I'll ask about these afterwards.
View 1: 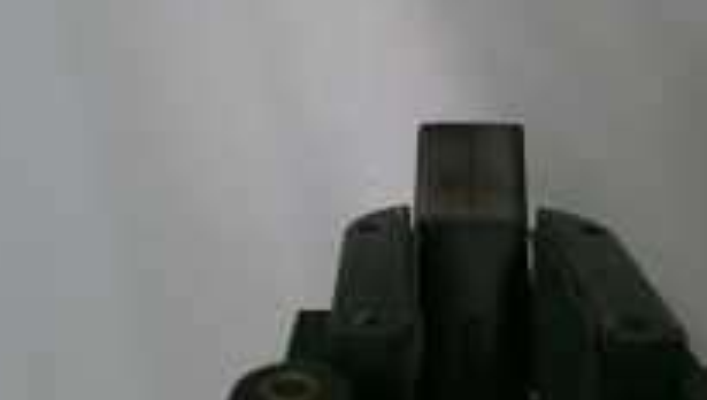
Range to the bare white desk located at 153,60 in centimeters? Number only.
20.0
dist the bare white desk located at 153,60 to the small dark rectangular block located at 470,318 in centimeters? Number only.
14.1
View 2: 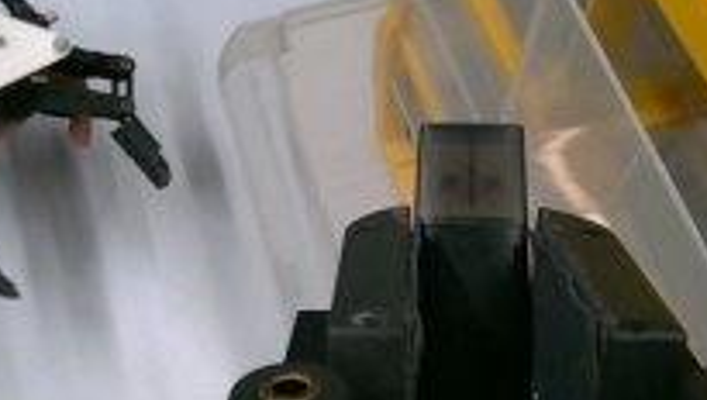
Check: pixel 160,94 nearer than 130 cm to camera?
Yep
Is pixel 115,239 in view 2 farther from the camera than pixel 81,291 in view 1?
Yep
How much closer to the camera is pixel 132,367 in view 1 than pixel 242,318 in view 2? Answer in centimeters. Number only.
26.5
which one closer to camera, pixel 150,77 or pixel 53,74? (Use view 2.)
pixel 53,74
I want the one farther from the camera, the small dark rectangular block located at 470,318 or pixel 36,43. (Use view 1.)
pixel 36,43
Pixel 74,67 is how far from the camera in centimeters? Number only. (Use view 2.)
40.5
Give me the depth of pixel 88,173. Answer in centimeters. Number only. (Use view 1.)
19.3
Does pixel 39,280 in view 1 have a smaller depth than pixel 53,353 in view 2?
Yep
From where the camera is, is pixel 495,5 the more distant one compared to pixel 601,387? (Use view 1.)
Yep
